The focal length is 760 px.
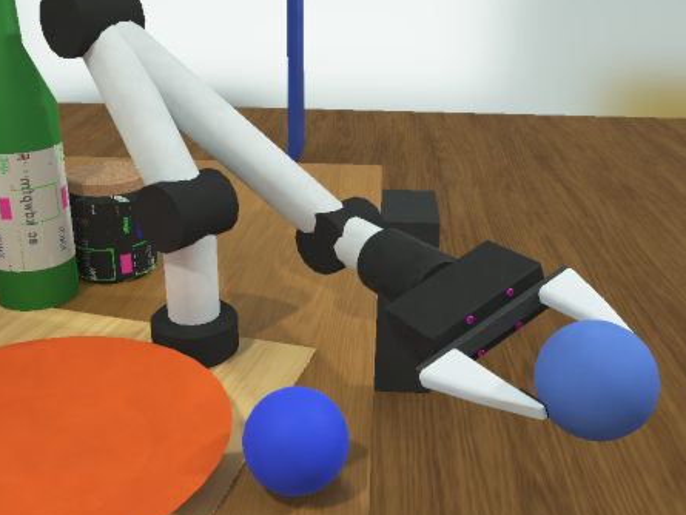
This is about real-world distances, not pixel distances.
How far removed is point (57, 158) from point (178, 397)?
267 millimetres

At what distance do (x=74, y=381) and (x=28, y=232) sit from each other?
170mm

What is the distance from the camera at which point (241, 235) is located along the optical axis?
90.5 cm

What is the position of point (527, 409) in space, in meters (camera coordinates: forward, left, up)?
(0.425, -0.102, -0.084)

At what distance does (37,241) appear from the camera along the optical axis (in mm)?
688

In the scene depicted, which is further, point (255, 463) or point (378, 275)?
point (378, 275)

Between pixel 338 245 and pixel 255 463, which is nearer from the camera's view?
pixel 255 463

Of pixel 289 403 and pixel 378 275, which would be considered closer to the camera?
pixel 289 403

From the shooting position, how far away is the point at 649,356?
16.17 inches

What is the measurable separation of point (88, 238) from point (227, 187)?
22.1cm

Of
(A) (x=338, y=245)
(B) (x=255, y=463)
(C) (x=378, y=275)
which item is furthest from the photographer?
(A) (x=338, y=245)

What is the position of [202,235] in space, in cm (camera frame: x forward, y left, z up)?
(58.5, 10.8, 1.7)

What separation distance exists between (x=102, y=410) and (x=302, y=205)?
0.224m

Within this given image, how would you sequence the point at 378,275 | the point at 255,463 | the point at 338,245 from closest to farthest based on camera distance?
the point at 255,463 → the point at 378,275 → the point at 338,245

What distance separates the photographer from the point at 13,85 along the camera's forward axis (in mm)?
641

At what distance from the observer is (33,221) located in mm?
680

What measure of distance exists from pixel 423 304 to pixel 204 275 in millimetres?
189

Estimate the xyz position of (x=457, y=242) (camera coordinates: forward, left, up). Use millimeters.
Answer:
(2767, -414, 53)

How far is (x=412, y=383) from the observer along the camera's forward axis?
183.3cm

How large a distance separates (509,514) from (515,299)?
3.566 feet

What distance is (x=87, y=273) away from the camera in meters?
0.764

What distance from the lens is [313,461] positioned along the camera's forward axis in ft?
1.481

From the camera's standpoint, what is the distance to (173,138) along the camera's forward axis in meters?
0.586
